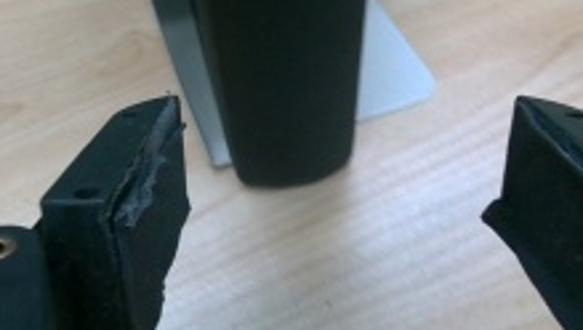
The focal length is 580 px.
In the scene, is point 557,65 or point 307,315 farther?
point 557,65

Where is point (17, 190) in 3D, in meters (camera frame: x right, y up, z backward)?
(-0.087, -0.008, -0.186)

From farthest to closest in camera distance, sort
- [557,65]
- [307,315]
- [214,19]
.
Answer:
[557,65] → [307,315] → [214,19]

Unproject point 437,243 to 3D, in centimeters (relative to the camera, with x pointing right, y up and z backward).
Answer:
(4.2, -2.3, -16.6)

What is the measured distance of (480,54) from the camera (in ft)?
0.689

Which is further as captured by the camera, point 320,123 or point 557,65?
point 557,65

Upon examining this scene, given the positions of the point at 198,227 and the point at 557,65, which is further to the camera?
the point at 557,65

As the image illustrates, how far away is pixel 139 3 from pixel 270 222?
12.0 centimetres

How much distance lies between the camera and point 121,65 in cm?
21.7

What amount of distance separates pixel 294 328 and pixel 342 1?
0.278 ft

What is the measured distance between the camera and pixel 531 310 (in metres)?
0.153

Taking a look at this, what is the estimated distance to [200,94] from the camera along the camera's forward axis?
20.3 centimetres

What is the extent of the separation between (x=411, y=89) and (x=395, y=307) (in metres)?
0.080

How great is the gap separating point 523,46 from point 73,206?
18.5 centimetres

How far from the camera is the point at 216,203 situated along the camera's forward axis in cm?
17.8

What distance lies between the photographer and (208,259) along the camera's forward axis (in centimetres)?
16.7

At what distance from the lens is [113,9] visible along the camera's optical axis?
237 mm

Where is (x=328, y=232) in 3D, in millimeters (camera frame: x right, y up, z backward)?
(11, -20, -170)

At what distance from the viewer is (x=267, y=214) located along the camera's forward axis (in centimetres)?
17.5

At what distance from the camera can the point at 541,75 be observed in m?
0.203

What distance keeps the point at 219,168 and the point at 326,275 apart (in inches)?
1.97

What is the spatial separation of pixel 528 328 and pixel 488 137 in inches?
2.53

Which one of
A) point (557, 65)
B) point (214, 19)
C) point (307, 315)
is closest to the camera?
point (214, 19)
